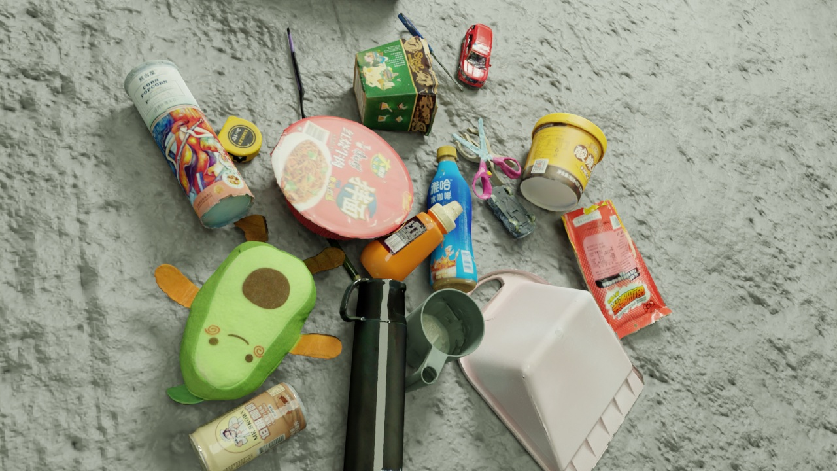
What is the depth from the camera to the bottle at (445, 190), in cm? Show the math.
Opposite edges: (448, 145), (454, 289)
Real size across the view ≈ 20.5 cm
Size in the image = √((454 - 448)² + (289 - 145)²) = 144 px
Focal length ≈ 600 px
Depth = focal length × real size / size in the image = 600 × 20.5 / 144 = 85.4 cm
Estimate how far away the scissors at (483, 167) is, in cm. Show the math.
Opposite edges: (452, 133), (490, 198)
Real size across the view ≈ 11.3 cm
Size in the image = √((490 - 452)² + (198 - 133)²) = 75 px
Depth = focal length × real size / size in the image = 600 × 11.3 / 75 = 90.4 cm
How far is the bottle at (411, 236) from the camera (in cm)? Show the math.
Opposite edges: (364, 267), (462, 208)
Real size across the view ≈ 15.1 cm
Size in the image = √((462 - 364)² + (267 - 208)²) = 114 px
Depth = focal length × real size / size in the image = 600 × 15.1 / 114 = 79.5 cm
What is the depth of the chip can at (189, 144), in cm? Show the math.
Opposite edges: (143, 63), (234, 222)
Real size across the view ≈ 22.6 cm
Size in the image = √((234 - 143)² + (222 - 63)²) = 183 px
Depth = focal length × real size / size in the image = 600 × 22.6 / 183 = 74.1 cm
